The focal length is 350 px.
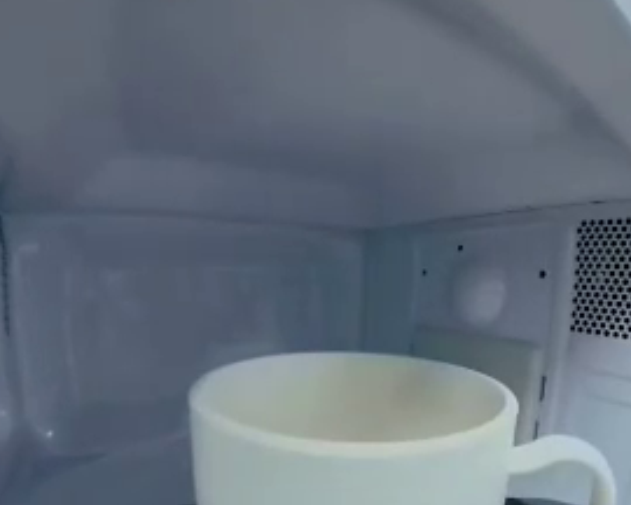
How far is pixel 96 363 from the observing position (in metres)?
0.224

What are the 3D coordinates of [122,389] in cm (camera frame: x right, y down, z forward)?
(-14.4, 9.4, 23.2)

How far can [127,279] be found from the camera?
0.799ft

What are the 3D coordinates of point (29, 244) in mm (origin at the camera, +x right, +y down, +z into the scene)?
(-190, -14, 208)

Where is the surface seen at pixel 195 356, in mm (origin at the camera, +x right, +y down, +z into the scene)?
(-96, 79, 263)

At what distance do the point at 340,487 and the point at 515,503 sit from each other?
0.049 meters

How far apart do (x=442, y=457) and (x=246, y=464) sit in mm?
33

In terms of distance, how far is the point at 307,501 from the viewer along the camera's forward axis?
0.047m

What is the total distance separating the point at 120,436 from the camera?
22.4cm

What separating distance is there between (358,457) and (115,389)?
0.809 feet

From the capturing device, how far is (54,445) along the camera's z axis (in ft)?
0.645

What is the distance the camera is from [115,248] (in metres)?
0.241

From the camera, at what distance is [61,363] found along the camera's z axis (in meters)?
0.211

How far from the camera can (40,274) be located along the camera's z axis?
21.1 centimetres

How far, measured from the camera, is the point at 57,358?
0.688 feet
